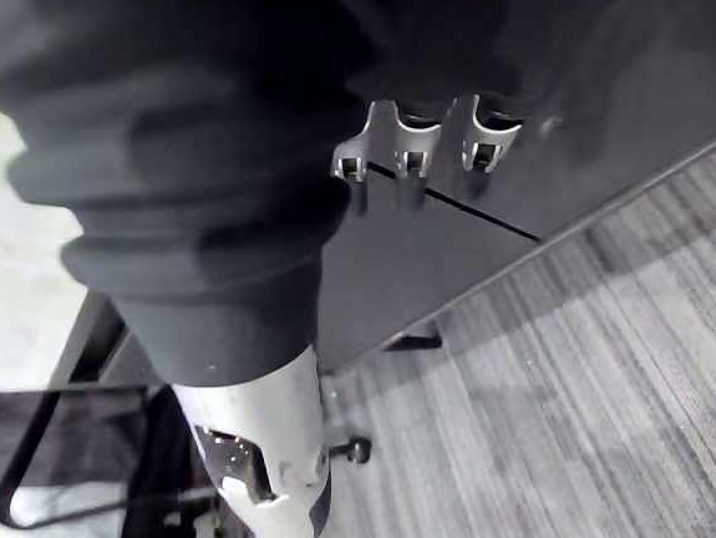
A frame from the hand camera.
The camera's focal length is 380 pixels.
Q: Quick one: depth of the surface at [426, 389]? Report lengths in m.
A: 0.866 m
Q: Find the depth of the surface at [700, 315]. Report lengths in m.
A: 0.536 m
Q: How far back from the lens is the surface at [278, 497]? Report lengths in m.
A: 0.072 m
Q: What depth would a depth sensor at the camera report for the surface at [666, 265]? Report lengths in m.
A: 0.573 m
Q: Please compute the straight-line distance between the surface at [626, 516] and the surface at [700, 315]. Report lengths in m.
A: 0.319 m
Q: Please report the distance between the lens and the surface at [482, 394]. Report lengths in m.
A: 0.768 m
